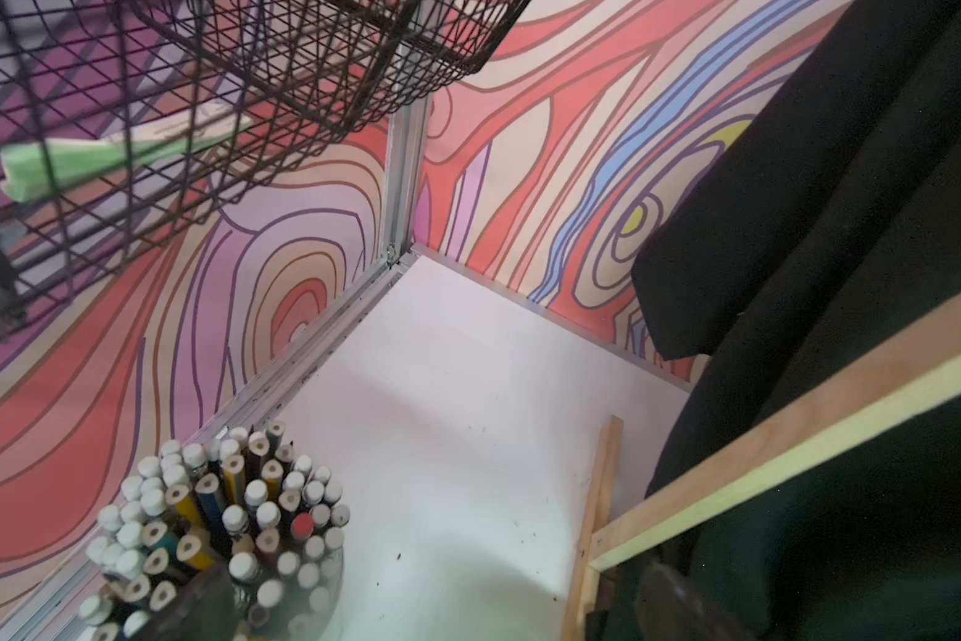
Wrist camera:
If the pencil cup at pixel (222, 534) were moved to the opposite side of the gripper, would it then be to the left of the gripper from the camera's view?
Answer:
no
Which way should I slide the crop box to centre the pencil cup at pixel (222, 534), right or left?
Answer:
left
